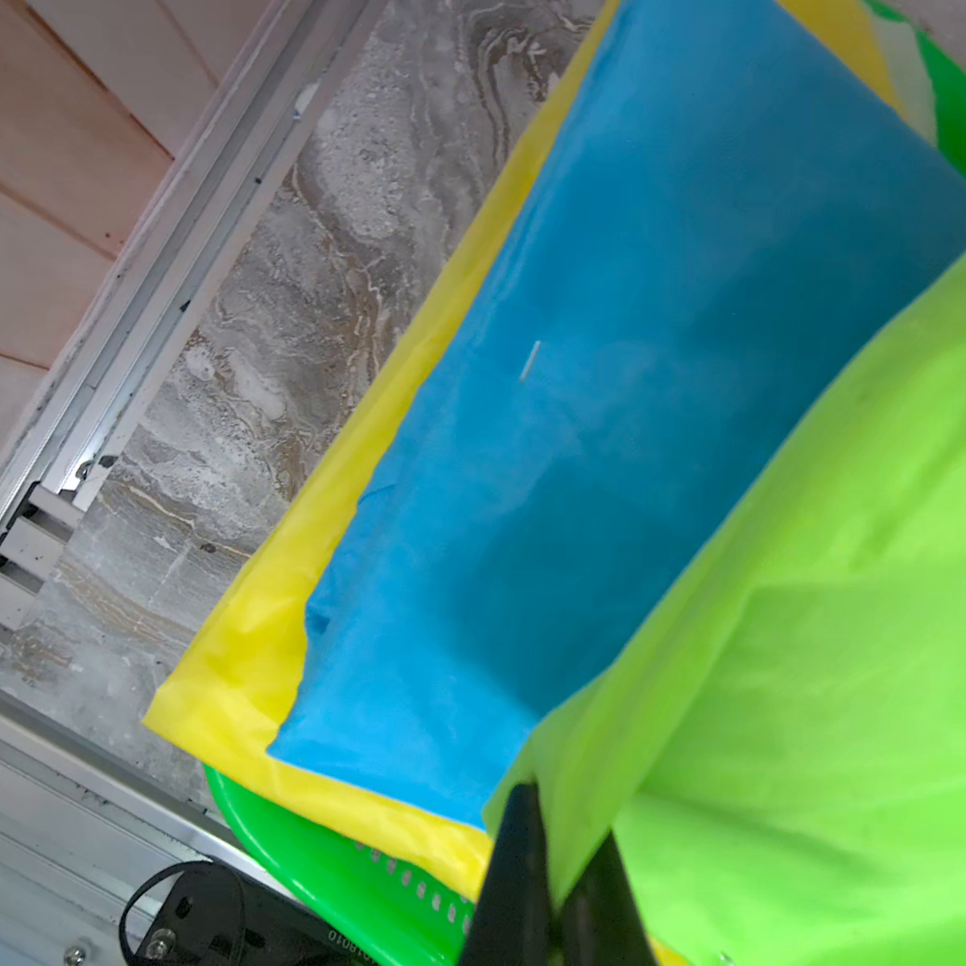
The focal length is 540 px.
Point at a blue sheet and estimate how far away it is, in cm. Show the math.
Location: (740, 216)
Opposite edges: (277, 735), (846, 69)
Apparent size = sqrt((846 - 277)**2 + (735 - 69)**2) = 876 px
Real size ~ 22.2 cm
Depth = focal length * real size / apparent size = 540 * 22.2 / 876 = 13.7 cm
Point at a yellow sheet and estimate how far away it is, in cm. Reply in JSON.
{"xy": [220, 709], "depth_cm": 15.5}
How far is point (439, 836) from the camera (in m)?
0.163
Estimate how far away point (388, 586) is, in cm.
14.1
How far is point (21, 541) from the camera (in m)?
0.290
